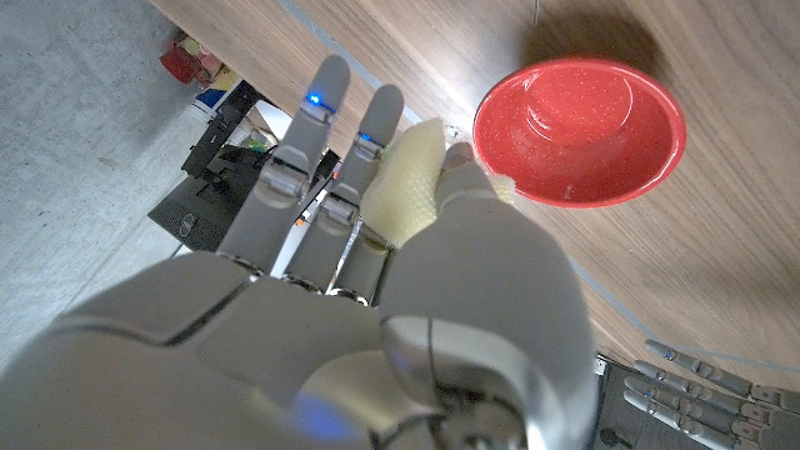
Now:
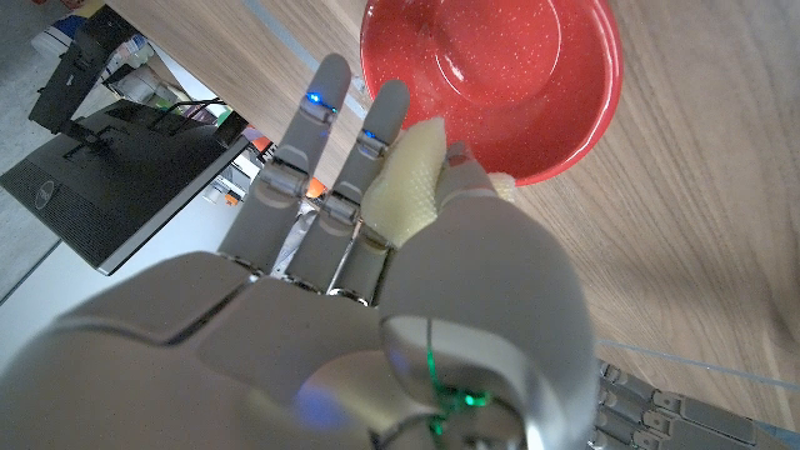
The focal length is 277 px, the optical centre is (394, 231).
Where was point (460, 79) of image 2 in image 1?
[545, 128]
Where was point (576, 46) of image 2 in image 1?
[647, 107]
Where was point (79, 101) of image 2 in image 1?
[214, 153]
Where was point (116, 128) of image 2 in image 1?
[231, 169]
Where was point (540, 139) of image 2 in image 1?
[617, 170]
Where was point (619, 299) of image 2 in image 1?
[700, 303]
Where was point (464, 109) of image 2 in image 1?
[547, 147]
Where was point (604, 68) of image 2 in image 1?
[671, 129]
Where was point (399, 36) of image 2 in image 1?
[501, 105]
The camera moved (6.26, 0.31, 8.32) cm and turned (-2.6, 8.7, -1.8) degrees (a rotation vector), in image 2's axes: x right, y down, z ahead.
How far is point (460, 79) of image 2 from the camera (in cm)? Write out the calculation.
Match in image 1: (545, 128)
Lens distortion: small, but non-square pixels can throw off triangulation
Depth by eye ≈ 22.6 cm
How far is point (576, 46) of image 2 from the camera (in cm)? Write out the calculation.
Match in image 1: (647, 107)
Lens distortion: small, but non-square pixels can throw off triangulation
Depth by eye ≈ 16.1 cm
